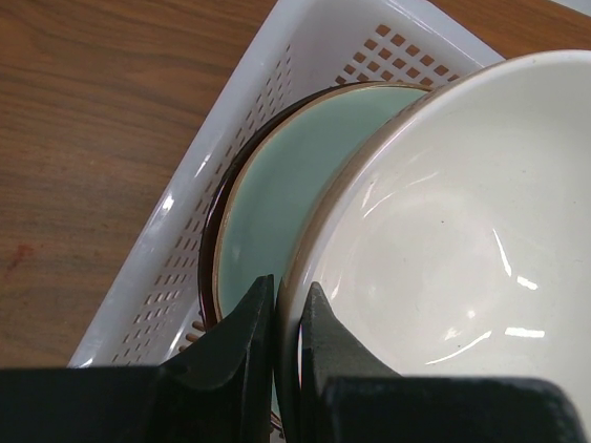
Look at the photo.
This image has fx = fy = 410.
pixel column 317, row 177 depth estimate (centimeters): 20.0
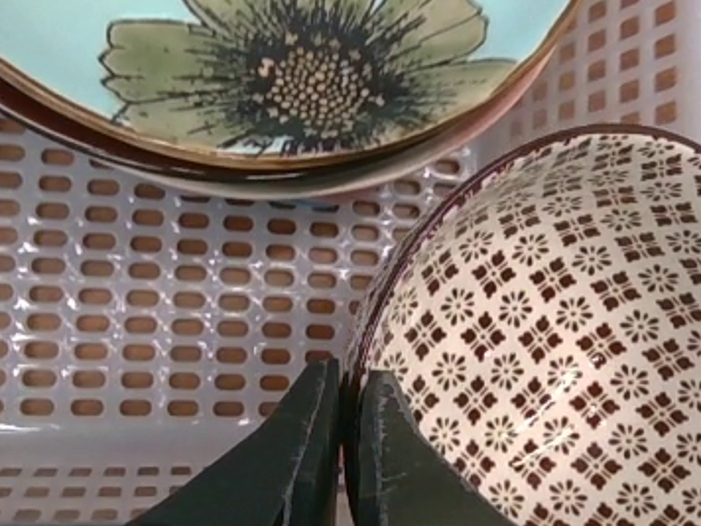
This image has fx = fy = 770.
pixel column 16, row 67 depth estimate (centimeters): 17.1
